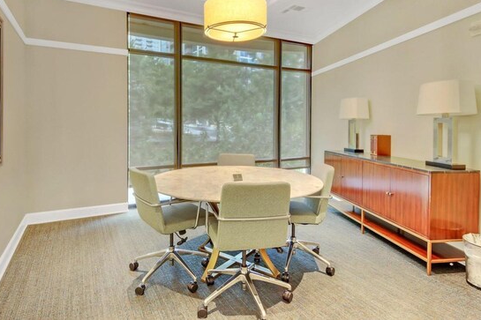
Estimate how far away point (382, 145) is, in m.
3.734
